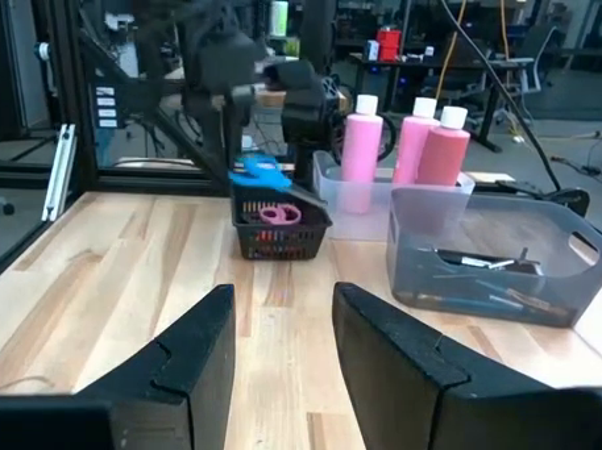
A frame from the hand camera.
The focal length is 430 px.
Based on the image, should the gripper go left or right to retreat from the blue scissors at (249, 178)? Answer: right
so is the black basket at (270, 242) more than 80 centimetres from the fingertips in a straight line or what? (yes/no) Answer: no
